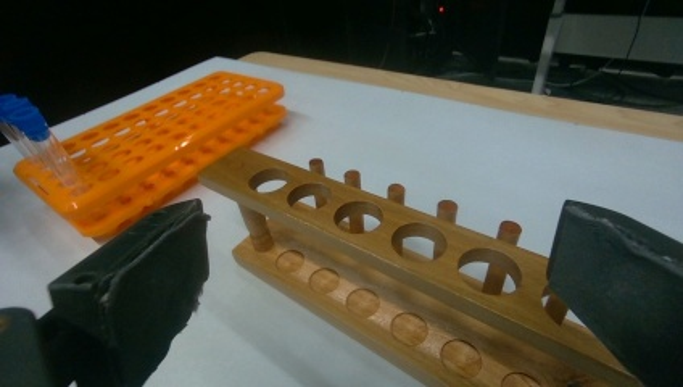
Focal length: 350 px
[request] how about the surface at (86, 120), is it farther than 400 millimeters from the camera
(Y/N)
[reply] Y
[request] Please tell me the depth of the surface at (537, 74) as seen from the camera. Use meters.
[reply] 1.530 meters from the camera.
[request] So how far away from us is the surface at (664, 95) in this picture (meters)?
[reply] Around 1.560 meters.
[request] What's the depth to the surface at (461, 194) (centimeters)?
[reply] Close to 29.3 centimeters.
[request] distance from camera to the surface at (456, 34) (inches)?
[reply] About 79.3 inches from the camera.
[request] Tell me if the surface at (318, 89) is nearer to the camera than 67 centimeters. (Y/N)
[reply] Y
